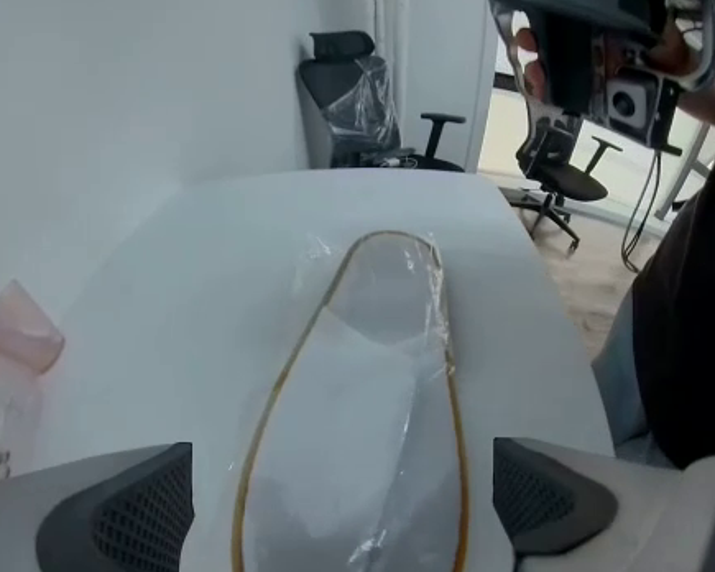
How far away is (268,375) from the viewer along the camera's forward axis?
0.166 metres

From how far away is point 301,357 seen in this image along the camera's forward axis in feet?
0.572

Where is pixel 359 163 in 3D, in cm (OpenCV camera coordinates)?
(1.0, -61.3, 120.1)

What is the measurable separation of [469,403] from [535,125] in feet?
6.649

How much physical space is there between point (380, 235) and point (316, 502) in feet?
0.826

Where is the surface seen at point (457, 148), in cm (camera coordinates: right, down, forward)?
(79.5, -111.9, 184.3)

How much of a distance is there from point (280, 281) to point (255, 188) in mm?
251

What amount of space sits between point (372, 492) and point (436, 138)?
1.578 m

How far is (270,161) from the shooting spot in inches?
35.71

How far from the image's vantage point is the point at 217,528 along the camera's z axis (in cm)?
9.1

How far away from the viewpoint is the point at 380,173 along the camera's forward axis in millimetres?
406

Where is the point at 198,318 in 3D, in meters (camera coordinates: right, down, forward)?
(-0.150, 0.027, 0.208)

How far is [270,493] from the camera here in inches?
4.32

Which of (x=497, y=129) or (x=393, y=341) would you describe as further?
(x=497, y=129)

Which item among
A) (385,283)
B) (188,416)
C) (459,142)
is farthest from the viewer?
(459,142)

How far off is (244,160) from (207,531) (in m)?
0.872

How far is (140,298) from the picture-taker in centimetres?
23.3

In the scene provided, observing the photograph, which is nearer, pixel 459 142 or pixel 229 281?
pixel 229 281

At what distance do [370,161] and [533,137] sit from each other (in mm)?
1151

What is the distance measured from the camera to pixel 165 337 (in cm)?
19.3

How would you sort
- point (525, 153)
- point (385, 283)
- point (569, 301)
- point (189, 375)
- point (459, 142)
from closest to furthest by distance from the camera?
point (189, 375) < point (385, 283) < point (569, 301) < point (525, 153) < point (459, 142)

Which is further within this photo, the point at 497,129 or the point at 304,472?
the point at 497,129

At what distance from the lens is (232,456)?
125 mm
